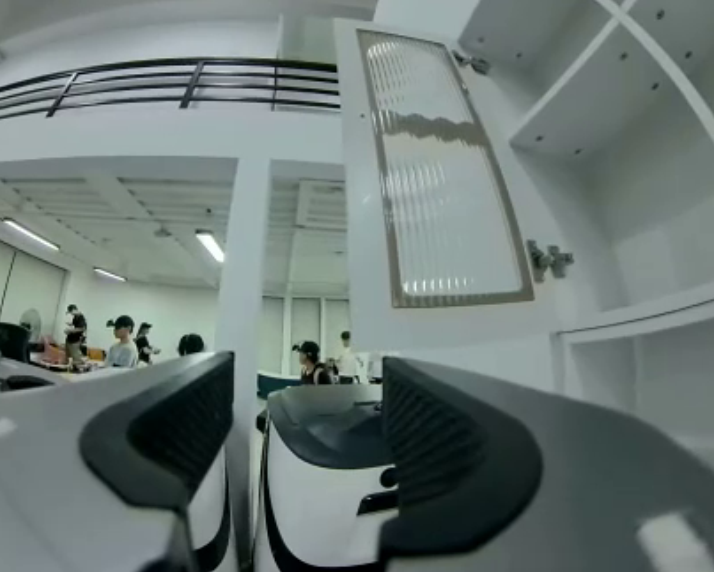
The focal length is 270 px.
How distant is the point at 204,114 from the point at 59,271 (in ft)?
21.28

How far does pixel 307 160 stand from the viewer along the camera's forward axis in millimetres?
1534

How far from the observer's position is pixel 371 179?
332mm

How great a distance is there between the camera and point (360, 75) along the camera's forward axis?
14.62 inches

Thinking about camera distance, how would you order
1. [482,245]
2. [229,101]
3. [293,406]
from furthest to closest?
[229,101], [293,406], [482,245]

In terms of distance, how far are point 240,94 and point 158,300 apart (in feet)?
16.71

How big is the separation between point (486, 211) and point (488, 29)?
48.3cm

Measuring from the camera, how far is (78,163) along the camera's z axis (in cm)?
117.4

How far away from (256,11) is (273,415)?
385.9 centimetres

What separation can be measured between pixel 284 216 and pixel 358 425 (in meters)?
2.25

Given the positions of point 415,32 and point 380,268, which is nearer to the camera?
point 380,268

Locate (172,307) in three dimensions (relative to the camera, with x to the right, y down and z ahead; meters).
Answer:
(-3.945, 0.626, 5.036)

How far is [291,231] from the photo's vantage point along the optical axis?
287.4 cm

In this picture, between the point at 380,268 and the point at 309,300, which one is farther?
the point at 309,300

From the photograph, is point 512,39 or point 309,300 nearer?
point 512,39

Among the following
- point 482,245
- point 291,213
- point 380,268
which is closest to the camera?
point 380,268

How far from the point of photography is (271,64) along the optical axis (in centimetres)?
179.5

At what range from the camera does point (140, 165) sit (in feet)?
4.39

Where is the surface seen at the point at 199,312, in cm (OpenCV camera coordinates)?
(-336.6, 70.1, 523.9)

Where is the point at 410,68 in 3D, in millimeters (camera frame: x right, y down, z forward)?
(120, -399, 404)

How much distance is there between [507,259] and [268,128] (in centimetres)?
170.1

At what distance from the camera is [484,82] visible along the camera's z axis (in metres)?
0.45

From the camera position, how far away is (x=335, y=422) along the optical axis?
0.69m
